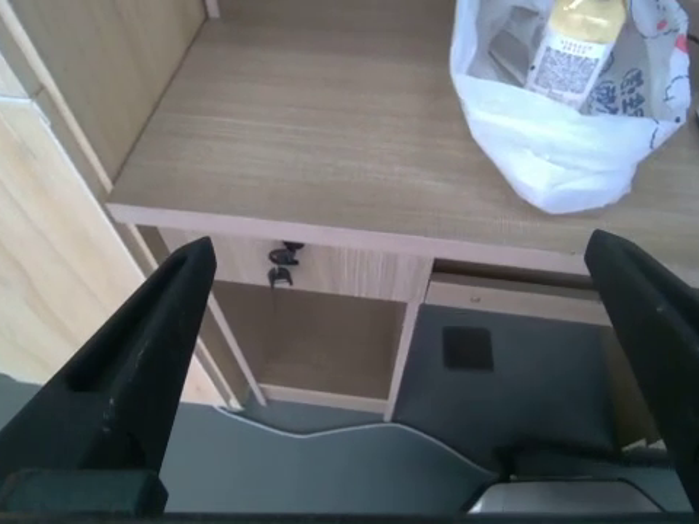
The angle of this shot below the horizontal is 56°.
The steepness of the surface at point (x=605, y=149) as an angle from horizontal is 63°.
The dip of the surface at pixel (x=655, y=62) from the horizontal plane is 82°.
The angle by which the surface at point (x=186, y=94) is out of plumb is 90°.
